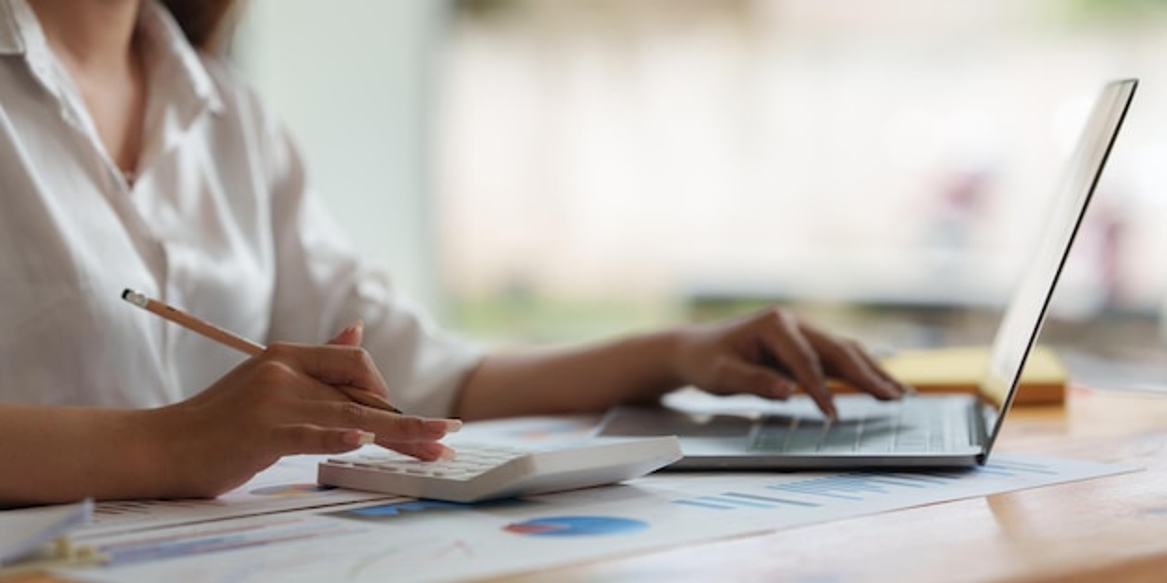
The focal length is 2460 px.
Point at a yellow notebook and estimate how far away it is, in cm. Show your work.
Position in the image: (972, 369)
Edges: (841, 388), (1069, 379)
Size in pixels = √((1069 − 841)² + (388 − 379)²) = 228 px
Actual size ≈ 17.1 cm
Depth = focal length × actual size / size in pixels = 2460 × 17.1 / 228 = 184.5 cm
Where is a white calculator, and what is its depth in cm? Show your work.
Position in the image: (500, 470)
Edges: (317, 477), (679, 459)
Size in pixels = √((679 − 317)² + (477 − 459)²) = 362 px
Actual size ≈ 19.1 cm
Depth = focal length × actual size / size in pixels = 2460 × 19.1 / 362 = 129.8 cm
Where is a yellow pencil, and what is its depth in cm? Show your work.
Position in the image: (237, 341)
Edges: (122, 293), (398, 412)
Size in pixels = √((398 − 122)² + (412 − 293)²) = 301 px
Actual size ≈ 16.3 cm
Depth = focal length × actual size / size in pixels = 2460 × 16.3 / 301 = 133.2 cm
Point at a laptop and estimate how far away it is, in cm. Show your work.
Position in the image: (910, 414)
Edges: (672, 466), (1134, 90)
Size in pixels = √((1134 − 672)² + (466 − 90)²) = 596 px
Actual size ≈ 37.0 cm
Depth = focal length × actual size / size in pixels = 2460 × 37.0 / 596 = 152.7 cm
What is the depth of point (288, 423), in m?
1.306
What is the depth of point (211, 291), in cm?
174.4
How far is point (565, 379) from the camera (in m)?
1.782
